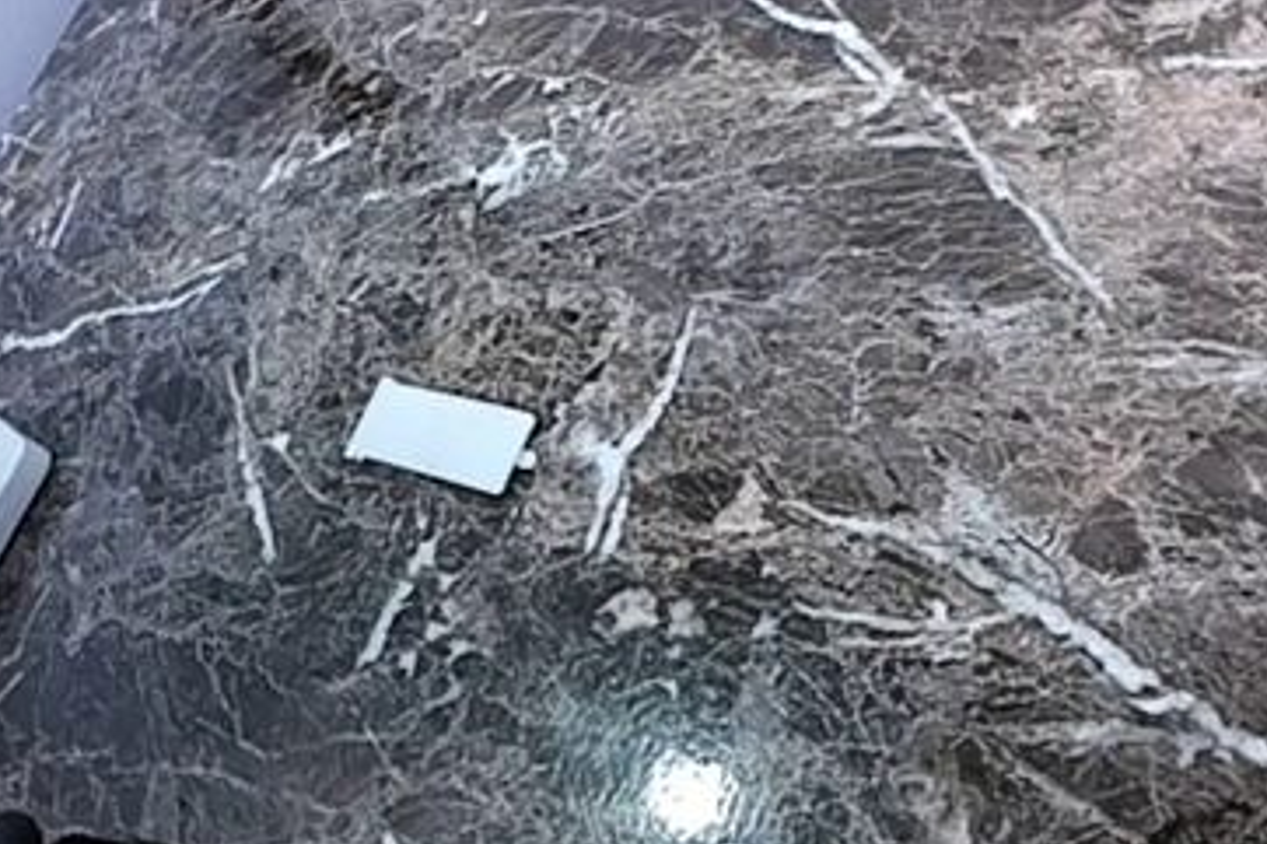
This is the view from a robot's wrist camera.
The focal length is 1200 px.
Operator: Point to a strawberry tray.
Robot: I'd need a view that shows the strawberry tray, and this one doesn't.
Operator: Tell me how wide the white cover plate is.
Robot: approximately 0.025 m
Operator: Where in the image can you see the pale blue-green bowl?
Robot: I can't see the pale blue-green bowl here.
